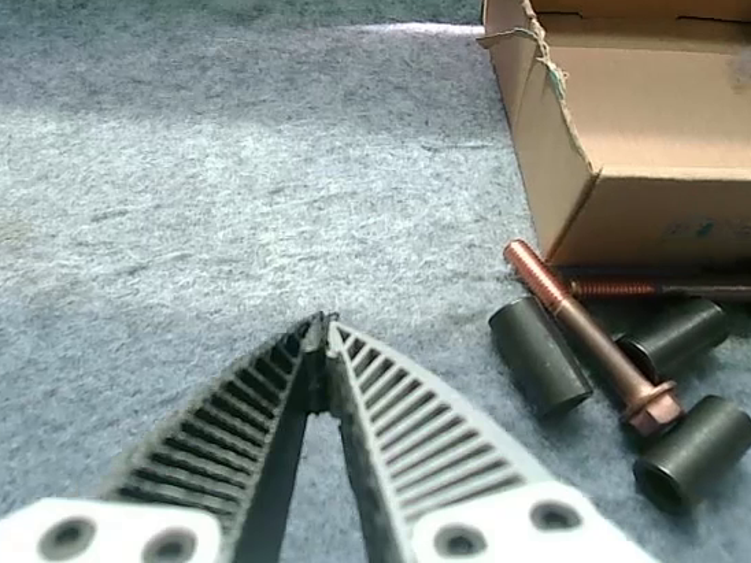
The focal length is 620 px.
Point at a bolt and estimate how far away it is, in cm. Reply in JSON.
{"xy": [654, 408], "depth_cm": 17.9}
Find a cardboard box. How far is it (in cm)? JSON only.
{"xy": [642, 39], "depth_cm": 29.8}
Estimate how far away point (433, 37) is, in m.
0.295
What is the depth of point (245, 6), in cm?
30.1
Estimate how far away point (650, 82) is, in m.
0.281
